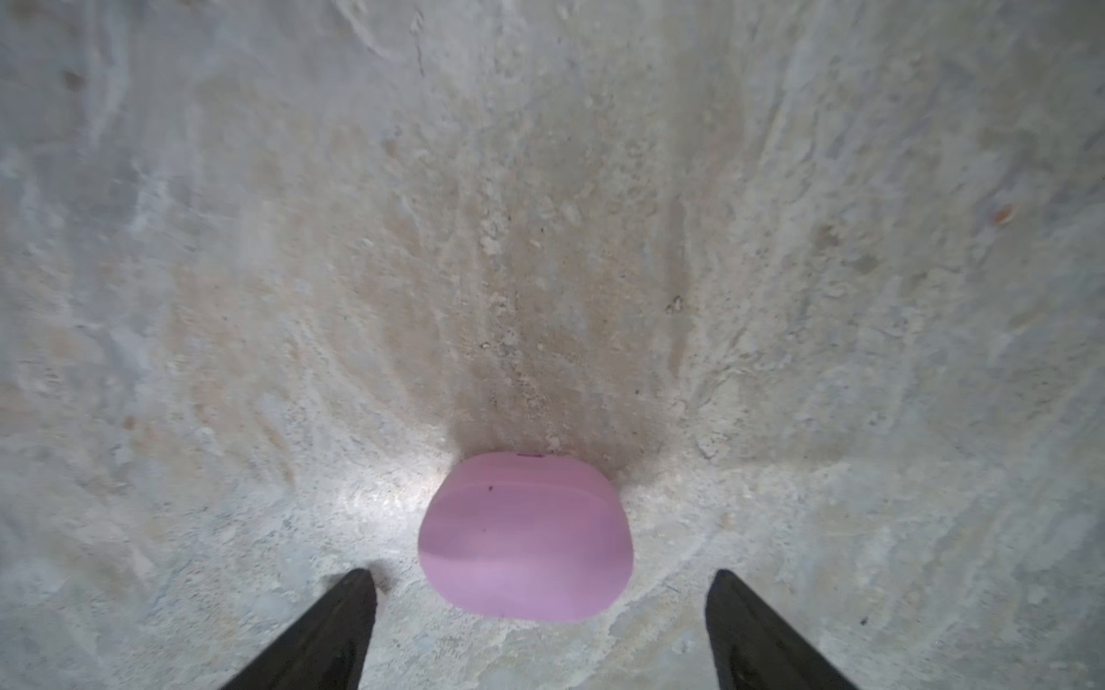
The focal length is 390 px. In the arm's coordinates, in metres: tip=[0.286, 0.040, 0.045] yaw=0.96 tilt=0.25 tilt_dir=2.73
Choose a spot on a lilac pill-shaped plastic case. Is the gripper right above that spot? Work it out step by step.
Lilac pill-shaped plastic case: pixel (525, 539)
Going straight down, the gripper lands at: (539, 561)
Error right in the image ≈ -0.004 m
Error up in the image ≈ 0.006 m
Image right, in the arm's axes = (cos(yaw), sin(yaw)) = (cos(0.96), sin(0.96)) = (0.574, 0.819)
Image up, in the arm's axes = (-sin(yaw), cos(yaw)) = (-0.819, 0.574)
Move = error right * image right + error up * image up = -0.004 * (0.574, 0.819) + 0.006 * (-0.819, 0.574) = (-0.007, 0.000) m
Target = tip + move = (0.286, 0.040) + (-0.007, 0.000) = (0.279, 0.040) m
Distance to move = sqrt((-0.007)^2 + 0.000^2) = 0.007 m
Lined up (within 0.02 m)? 0.007 < 0.02, so yes
